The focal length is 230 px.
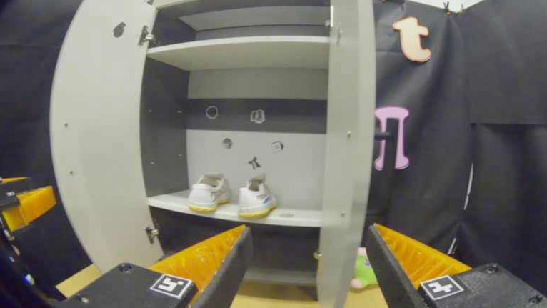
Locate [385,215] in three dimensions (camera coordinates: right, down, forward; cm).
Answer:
(50.3, 33.1, 93.3)

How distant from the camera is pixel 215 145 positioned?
0.750 metres

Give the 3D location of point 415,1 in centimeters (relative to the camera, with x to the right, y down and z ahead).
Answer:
(71.0, -91.8, 77.6)

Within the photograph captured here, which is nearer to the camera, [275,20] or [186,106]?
[275,20]

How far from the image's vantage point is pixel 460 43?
72.5 cm

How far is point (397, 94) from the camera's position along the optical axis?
0.877m

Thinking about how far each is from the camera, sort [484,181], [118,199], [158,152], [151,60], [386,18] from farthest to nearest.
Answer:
[386,18]
[484,181]
[158,152]
[151,60]
[118,199]

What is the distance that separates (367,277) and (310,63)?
0.787 m

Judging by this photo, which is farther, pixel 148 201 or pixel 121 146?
pixel 148 201

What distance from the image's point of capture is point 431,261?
0.083 metres

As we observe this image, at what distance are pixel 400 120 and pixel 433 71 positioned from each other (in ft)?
1.070

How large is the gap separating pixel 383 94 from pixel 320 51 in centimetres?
55.3

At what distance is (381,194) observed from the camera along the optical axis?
0.927m

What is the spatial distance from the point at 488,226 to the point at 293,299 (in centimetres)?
91.5

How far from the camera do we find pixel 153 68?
52.5cm

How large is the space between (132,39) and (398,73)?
1.024 m

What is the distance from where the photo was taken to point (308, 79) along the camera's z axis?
0.669 m

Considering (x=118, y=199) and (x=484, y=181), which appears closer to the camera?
(x=118, y=199)

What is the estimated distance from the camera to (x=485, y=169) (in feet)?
2.277

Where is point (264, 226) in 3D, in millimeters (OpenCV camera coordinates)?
(-38, 288, 776)

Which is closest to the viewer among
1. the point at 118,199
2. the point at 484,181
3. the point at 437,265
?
the point at 437,265

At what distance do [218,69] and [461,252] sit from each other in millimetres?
1483

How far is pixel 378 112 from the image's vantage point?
90.3 cm
